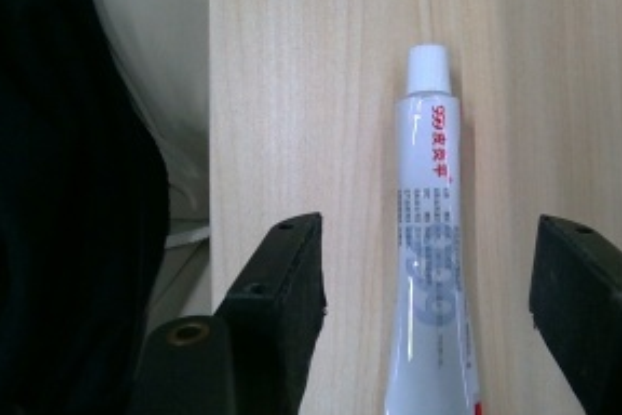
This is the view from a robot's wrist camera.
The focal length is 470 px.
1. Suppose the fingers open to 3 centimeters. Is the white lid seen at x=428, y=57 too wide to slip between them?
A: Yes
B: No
B: No
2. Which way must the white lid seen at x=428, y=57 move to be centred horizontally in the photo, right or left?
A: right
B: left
B: left
